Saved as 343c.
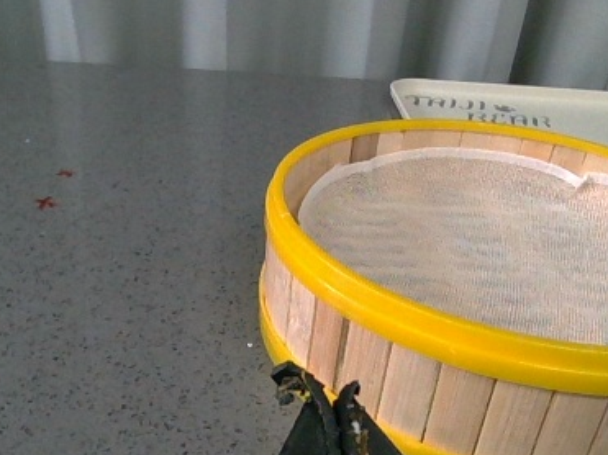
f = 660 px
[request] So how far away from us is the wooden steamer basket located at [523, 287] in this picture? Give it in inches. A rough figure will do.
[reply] 12
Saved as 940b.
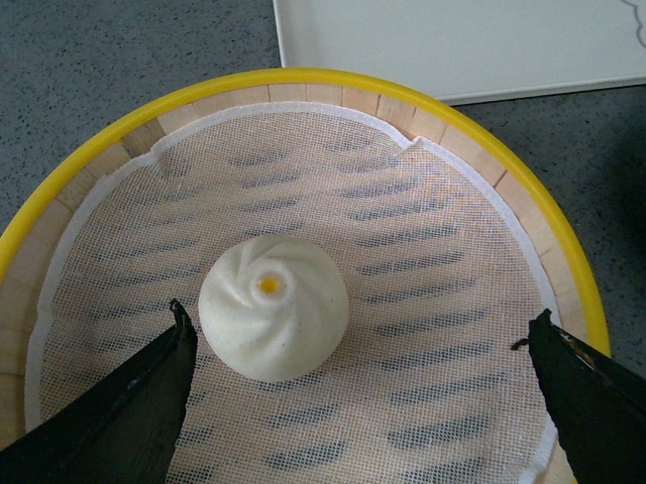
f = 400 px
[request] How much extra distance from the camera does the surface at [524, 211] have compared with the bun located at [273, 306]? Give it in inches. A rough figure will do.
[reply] 1
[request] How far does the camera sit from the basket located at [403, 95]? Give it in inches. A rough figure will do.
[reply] 7
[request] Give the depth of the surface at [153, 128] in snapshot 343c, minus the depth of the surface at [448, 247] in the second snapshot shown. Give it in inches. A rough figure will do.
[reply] 15
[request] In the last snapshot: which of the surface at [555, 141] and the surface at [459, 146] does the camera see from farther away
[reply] surface at [555, 141]
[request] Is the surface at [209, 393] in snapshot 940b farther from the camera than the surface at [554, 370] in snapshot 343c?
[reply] no
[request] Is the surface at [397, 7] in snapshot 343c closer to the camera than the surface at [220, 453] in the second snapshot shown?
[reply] no
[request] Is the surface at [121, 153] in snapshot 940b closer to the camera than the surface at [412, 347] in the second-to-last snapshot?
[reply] yes
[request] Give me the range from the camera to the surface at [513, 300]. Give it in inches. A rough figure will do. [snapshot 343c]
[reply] 11
